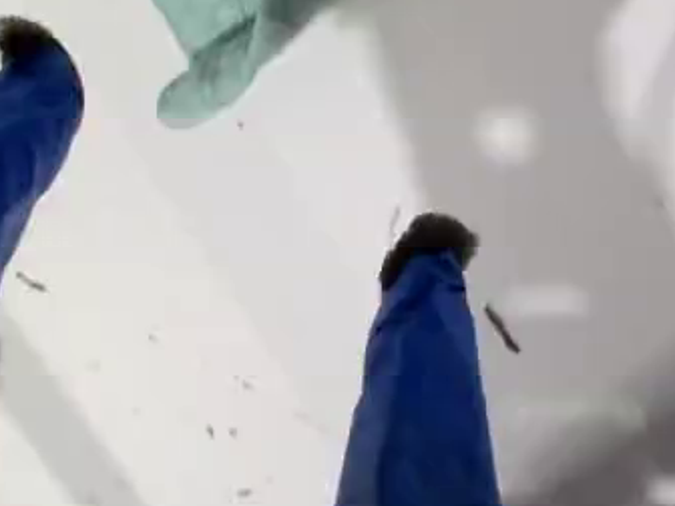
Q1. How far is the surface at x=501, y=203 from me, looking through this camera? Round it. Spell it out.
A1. Ten inches

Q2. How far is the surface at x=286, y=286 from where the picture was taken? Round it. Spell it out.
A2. Eleven inches

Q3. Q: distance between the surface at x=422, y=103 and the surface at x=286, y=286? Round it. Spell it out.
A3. Three inches

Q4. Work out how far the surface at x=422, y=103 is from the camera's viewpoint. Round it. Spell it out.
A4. Nine inches

